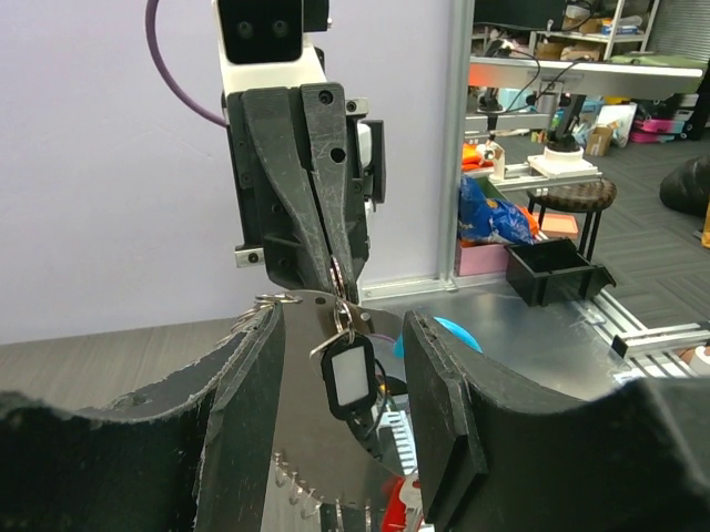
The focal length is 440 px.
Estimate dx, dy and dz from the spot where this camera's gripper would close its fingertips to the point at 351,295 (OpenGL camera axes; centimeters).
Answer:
(0.1, 0.7, -2.8)

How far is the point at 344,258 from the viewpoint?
184mm

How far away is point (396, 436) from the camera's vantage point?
0.60 m

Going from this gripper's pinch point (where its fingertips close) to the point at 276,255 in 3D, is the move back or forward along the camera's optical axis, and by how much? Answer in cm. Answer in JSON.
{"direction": "forward", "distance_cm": 7.7}

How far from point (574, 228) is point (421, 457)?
2.82 metres

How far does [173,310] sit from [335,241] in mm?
773

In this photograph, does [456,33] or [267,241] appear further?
[456,33]

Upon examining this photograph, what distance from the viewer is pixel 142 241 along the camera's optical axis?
78.7 centimetres

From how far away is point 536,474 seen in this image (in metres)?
0.05

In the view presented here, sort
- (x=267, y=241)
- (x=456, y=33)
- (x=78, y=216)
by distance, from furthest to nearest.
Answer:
(x=78, y=216) → (x=456, y=33) → (x=267, y=241)

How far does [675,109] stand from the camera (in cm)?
405.7

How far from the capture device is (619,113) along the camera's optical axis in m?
4.07

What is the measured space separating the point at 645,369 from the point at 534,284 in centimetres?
21.7

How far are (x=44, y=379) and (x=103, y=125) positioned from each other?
0.44 m

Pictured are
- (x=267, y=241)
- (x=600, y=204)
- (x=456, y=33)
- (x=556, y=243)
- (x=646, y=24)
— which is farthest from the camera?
(x=646, y=24)

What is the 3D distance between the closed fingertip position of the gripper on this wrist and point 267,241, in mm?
96

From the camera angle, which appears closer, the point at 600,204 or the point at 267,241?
the point at 267,241

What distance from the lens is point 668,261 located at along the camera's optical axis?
2.40 metres

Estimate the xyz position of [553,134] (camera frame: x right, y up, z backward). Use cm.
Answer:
(59.5, 40.4, -130.7)

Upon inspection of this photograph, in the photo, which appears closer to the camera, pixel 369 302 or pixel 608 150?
pixel 369 302

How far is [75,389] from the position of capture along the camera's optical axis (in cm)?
71.3

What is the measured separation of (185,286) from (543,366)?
661mm

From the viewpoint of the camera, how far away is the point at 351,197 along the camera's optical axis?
0.789 ft

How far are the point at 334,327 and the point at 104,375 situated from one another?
28.48 inches

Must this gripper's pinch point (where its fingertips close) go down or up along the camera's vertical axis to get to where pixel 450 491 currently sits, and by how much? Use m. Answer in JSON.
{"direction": "down", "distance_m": 0.026}

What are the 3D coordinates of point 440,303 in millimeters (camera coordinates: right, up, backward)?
(166, -68, -853)

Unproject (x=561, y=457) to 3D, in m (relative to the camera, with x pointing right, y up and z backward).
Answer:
(0.023, -0.021, -0.048)
